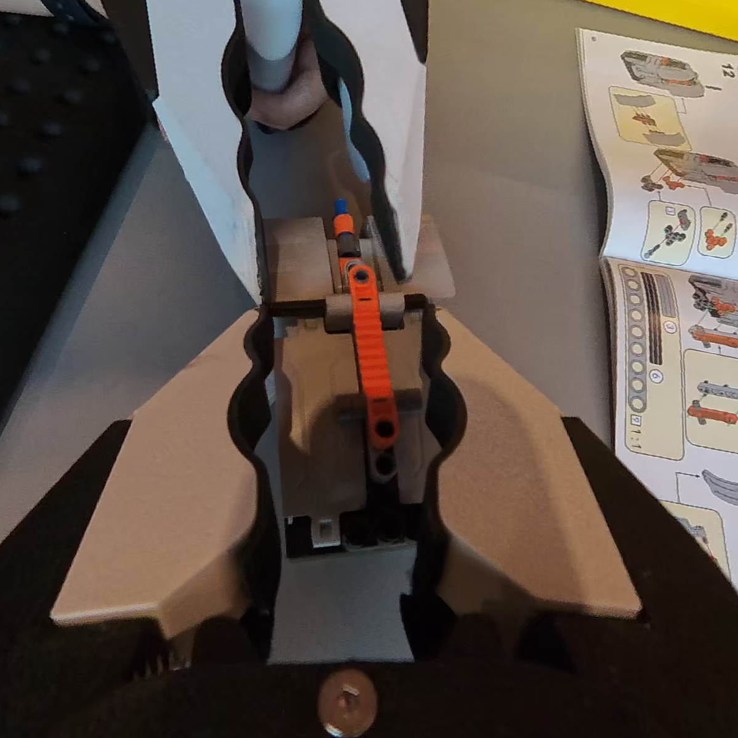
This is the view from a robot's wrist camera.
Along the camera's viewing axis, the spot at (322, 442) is 14.0 cm out.
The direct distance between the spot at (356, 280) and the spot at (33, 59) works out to 20.8 cm.
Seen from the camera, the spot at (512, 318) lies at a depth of 22.9 cm.
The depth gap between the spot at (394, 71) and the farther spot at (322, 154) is 10.5 cm.
